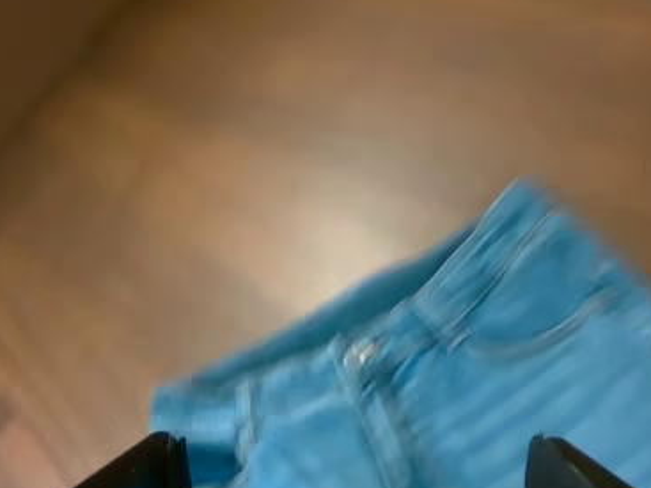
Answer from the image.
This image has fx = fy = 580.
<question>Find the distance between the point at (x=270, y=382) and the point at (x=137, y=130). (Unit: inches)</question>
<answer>14.6 in</answer>
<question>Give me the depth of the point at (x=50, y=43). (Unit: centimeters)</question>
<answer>77.7 cm</answer>
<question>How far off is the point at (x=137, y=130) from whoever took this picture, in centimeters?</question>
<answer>68.6 cm</answer>
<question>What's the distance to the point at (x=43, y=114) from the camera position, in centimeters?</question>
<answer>77.9 cm</answer>
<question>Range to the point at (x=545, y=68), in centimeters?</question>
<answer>49.8 cm</answer>
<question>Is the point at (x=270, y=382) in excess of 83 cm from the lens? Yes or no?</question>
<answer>no</answer>
